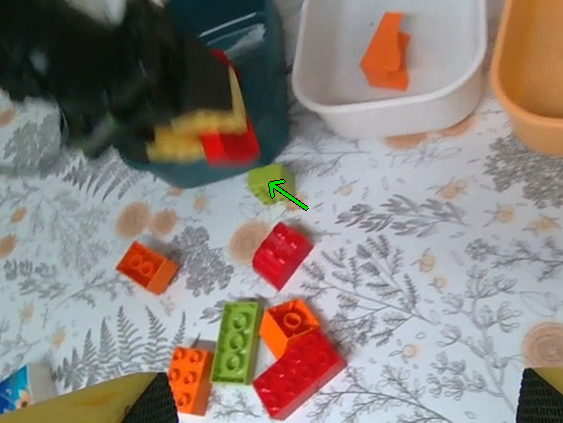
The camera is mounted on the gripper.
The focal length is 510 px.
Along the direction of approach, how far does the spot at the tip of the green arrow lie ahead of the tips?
about 331 mm
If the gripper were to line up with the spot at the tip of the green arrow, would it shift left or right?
left
